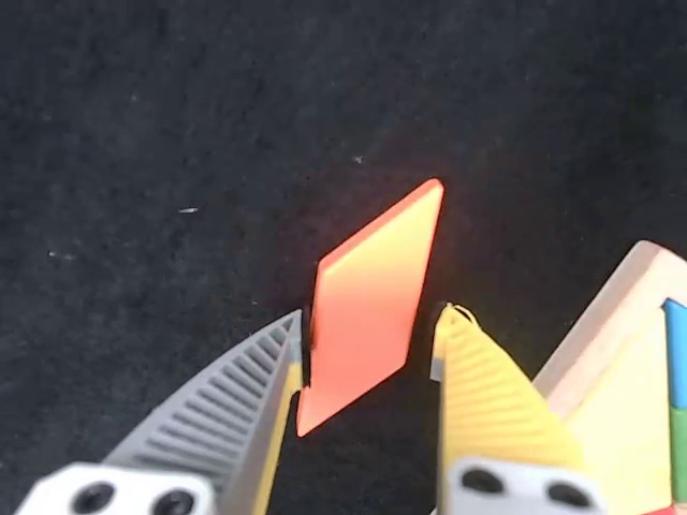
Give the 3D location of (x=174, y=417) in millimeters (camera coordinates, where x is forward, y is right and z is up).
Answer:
(88, -28, -30)

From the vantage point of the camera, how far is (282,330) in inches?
4.50

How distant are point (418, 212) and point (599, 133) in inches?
1.89

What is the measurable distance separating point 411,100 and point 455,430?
0.230ft

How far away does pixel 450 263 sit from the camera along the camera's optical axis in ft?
0.40

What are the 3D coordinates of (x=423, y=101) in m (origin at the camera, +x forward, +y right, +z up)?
(0.111, 0.021, 0.034)

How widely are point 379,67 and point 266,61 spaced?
0.03 metres

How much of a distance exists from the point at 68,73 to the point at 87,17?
0.01 m

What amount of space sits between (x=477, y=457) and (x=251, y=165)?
74 millimetres

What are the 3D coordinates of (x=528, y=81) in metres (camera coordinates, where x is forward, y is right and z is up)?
(0.112, 0.045, 0.039)

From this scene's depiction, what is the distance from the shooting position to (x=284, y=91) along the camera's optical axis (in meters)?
0.11

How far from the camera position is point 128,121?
0.11m

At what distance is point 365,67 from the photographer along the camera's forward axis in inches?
4.23

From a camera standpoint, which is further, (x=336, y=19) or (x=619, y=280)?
(x=619, y=280)

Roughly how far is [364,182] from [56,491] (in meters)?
0.08

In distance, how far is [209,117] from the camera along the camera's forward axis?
0.351ft

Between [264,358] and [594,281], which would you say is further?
[594,281]

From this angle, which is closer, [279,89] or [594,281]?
[279,89]

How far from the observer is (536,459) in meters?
0.08

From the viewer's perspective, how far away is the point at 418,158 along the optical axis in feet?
0.38

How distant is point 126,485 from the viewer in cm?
7.0
